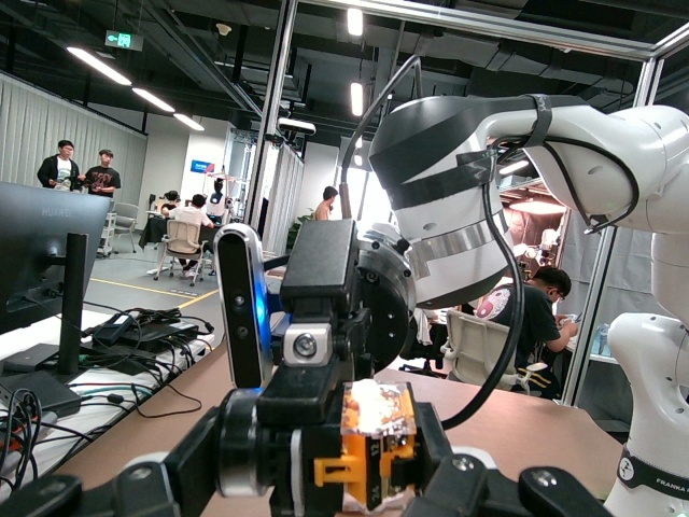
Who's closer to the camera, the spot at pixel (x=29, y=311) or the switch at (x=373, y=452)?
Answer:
switch at (x=373, y=452)
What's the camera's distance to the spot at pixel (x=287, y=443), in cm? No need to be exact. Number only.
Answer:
13
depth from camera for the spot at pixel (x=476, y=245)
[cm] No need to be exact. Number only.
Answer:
34
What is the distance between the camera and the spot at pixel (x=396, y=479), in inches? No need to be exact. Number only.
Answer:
5
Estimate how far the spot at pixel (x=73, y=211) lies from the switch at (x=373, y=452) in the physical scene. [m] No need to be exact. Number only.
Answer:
1.15
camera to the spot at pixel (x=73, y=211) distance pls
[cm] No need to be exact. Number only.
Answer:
103
